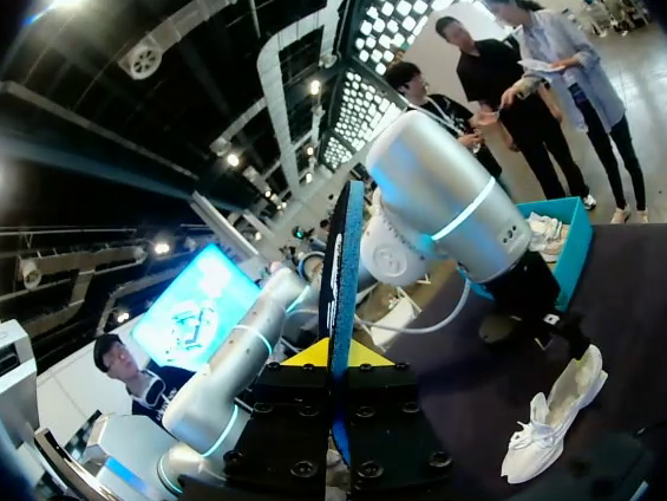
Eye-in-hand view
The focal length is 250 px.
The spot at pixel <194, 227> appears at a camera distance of 6.46 m.
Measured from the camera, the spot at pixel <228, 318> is 1.72 m away.
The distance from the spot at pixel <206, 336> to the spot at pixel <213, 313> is 0.18 m.
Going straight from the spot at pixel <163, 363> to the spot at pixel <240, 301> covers 0.81 m.
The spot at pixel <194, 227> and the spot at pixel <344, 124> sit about 5.58 m from each other.
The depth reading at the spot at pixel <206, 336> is 1.60 m.
